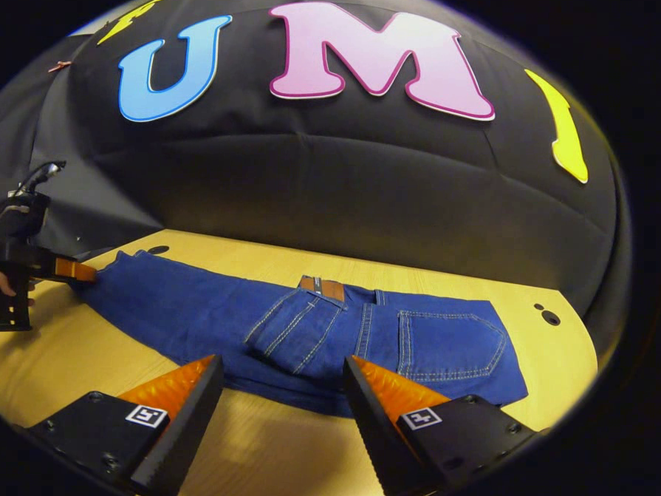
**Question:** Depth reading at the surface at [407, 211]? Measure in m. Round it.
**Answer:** Roughly 0.39 meters.

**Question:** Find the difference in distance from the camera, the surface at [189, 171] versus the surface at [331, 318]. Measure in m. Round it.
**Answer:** Roughly 0.18 meters.

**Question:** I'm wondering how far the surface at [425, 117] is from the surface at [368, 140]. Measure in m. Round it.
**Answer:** Roughly 0.11 meters.

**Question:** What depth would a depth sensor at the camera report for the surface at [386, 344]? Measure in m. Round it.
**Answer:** Roughly 0.21 meters.

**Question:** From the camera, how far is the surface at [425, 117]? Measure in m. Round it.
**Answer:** Roughly 0.29 meters.

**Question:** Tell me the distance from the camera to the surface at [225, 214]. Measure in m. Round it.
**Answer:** Roughly 0.48 meters.

